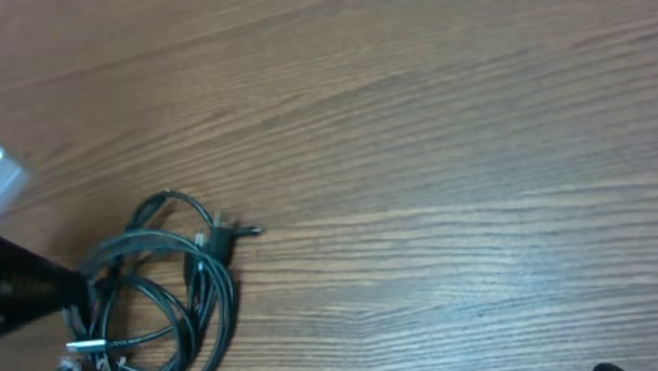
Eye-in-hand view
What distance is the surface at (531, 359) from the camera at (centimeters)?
29.3 cm

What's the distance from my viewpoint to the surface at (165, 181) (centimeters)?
44.8 cm

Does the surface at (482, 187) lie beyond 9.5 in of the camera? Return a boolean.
true

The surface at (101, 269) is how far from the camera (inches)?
16.7 in

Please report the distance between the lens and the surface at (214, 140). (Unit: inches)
17.6 in

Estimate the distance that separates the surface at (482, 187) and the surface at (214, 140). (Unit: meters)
0.242 m

